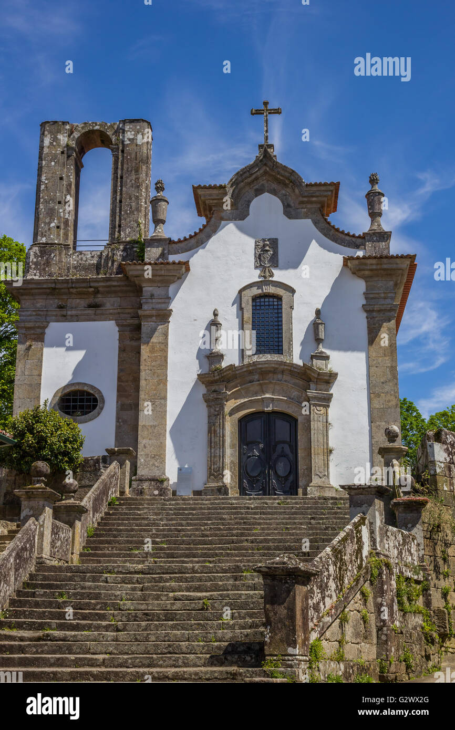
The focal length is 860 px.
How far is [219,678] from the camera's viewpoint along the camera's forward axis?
9211mm

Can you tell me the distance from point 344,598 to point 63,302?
13.3m

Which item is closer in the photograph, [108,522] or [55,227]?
[108,522]

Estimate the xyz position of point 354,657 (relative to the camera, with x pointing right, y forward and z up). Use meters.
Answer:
(1.54, 10.45, -3.55)

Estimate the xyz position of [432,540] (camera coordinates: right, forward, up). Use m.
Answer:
(3.33, 13.98, -2.85)

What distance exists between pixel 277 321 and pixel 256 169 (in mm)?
4011

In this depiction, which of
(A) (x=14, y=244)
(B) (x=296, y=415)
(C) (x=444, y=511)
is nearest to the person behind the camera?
(C) (x=444, y=511)

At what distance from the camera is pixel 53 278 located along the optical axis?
72.0 ft

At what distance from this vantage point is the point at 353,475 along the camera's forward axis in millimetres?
18703

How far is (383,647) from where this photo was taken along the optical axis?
443 inches

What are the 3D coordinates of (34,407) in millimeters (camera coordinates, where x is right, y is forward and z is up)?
(-4486, 19984, -983)

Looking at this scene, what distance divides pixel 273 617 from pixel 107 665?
2.17m

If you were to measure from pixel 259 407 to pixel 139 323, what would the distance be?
387cm

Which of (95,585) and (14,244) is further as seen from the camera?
(14,244)

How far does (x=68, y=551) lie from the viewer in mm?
13734

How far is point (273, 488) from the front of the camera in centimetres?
1911

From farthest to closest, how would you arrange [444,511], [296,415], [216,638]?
[296,415] → [444,511] → [216,638]

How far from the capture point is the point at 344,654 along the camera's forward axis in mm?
10172

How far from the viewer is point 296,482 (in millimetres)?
19047

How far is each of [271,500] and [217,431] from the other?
11.1 ft

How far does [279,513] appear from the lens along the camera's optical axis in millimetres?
15328

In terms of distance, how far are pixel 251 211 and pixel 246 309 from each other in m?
2.65

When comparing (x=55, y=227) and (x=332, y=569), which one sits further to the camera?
(x=55, y=227)
